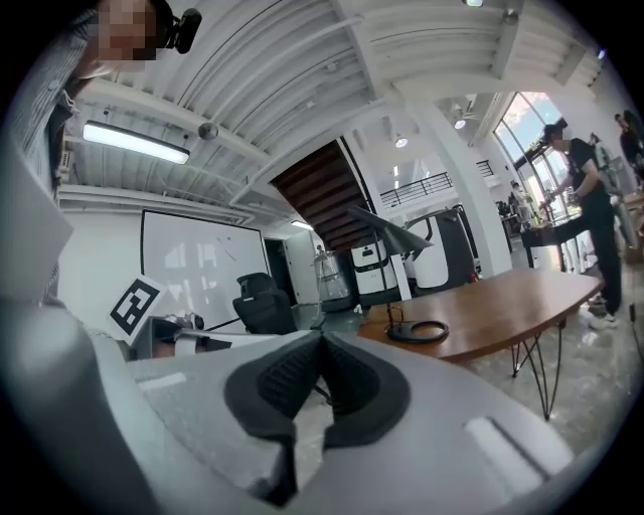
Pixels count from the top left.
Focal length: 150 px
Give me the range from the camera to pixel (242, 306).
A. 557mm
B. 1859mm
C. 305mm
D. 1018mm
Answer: D
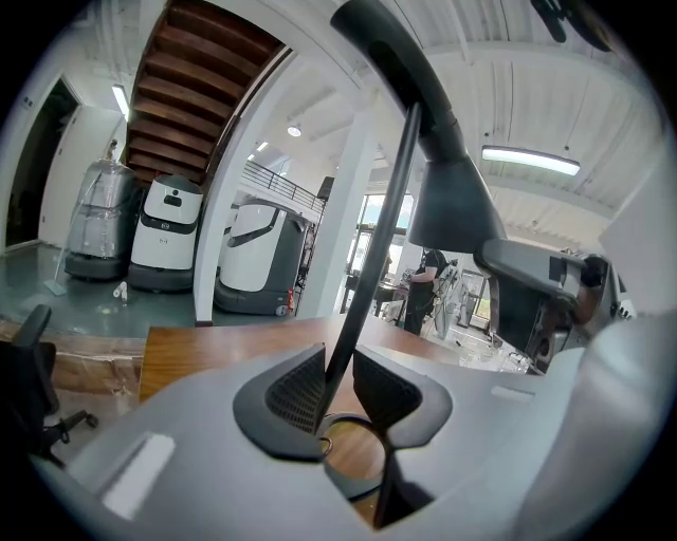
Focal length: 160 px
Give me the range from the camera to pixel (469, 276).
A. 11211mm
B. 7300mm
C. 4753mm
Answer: C
